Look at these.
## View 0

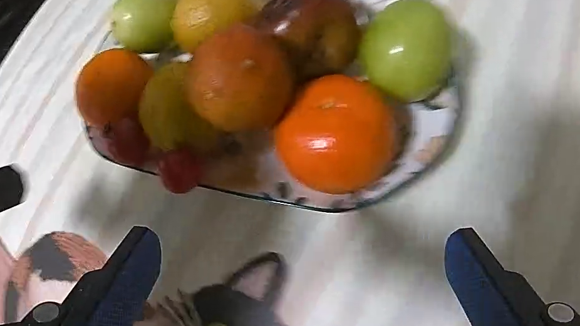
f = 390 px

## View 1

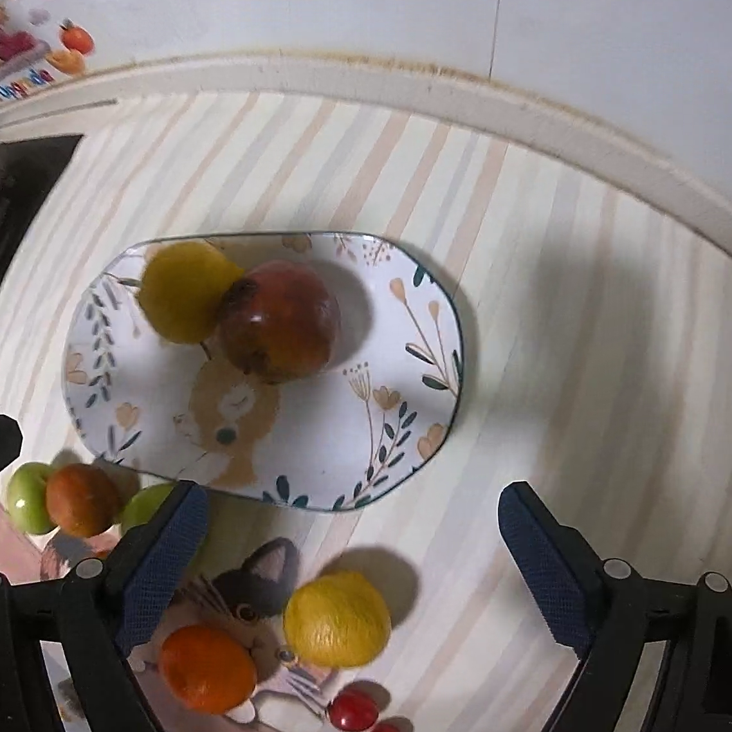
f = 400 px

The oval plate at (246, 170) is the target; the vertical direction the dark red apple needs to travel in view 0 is down.
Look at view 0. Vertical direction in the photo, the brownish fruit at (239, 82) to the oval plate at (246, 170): down.
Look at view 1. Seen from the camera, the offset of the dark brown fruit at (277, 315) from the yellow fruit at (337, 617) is 28 mm to the left, 147 mm up and 11 mm forward.
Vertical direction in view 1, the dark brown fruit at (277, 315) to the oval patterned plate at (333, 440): down.
